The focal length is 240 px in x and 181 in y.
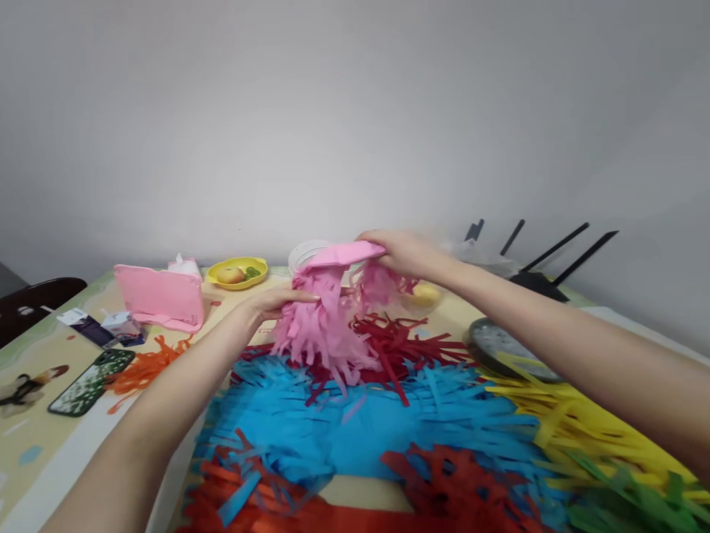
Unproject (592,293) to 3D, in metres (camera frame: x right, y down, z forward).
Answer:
(0.616, 0.101, 0.865)

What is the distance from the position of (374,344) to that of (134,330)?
0.52 metres

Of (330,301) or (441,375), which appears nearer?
(330,301)

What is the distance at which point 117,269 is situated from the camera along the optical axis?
433mm

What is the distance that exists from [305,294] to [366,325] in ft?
0.96

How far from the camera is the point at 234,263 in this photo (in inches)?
28.53

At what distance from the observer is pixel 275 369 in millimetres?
406

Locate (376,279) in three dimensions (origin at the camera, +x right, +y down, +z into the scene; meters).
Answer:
(0.028, 0.026, 0.390)

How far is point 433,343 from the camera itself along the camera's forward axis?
567mm

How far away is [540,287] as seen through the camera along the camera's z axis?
2.834ft

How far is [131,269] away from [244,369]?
0.40 m

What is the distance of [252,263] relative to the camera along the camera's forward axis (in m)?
0.74

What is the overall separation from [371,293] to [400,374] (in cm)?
20.9

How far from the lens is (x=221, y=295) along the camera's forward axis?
0.60 meters

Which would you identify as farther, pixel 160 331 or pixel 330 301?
pixel 160 331

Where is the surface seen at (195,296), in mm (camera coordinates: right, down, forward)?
(-358, 92, 460)

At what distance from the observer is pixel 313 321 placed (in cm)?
30.4

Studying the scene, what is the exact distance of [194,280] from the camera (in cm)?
44.9

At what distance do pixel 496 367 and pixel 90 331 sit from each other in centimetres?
80.0

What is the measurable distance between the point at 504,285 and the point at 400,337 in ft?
0.90
